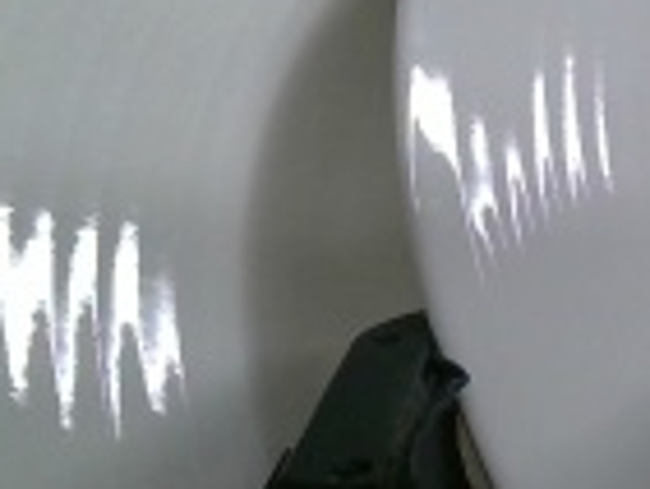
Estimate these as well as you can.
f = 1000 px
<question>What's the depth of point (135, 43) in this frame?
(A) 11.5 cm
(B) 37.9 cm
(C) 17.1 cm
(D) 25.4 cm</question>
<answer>A</answer>
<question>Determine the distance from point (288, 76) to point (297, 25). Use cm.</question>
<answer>0.5 cm</answer>
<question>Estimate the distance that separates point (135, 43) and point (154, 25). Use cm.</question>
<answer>0.3 cm</answer>
